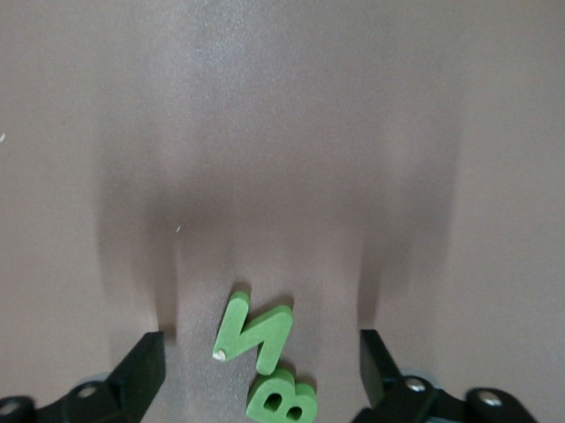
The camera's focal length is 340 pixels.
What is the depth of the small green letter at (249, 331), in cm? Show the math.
Real span ≈ 2.9 cm
Edge pixels: (221, 322), (284, 343)
Apparent span = √((284 - 221)² + (343 - 322)²) = 66 px
Depth = focal length × real span / apparent span = 340 × 2.9 / 66 = 14.9 cm
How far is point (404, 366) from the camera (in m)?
0.165
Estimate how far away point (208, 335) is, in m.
0.157
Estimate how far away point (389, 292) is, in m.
0.157
